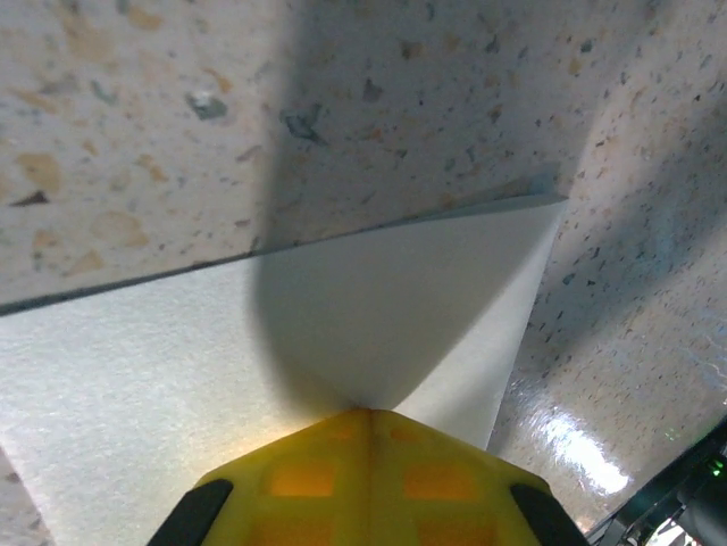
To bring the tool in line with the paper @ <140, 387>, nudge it left.
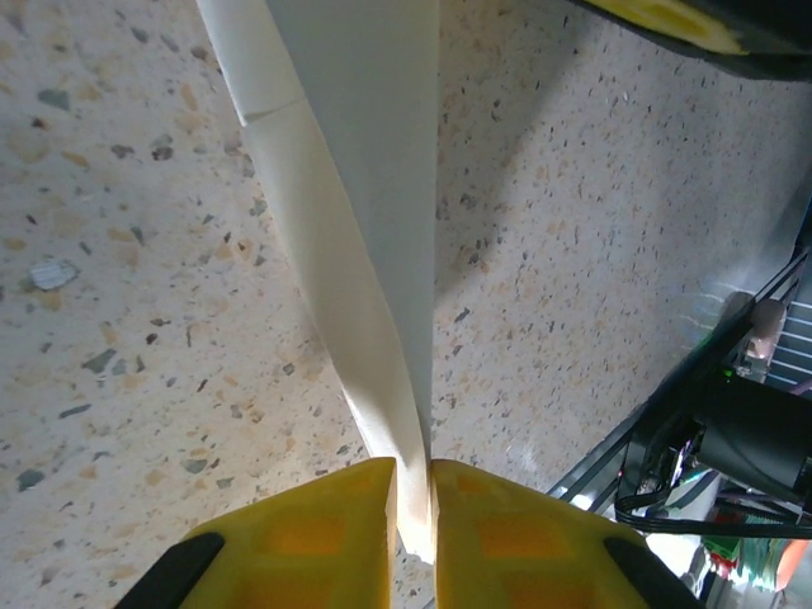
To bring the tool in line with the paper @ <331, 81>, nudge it left.
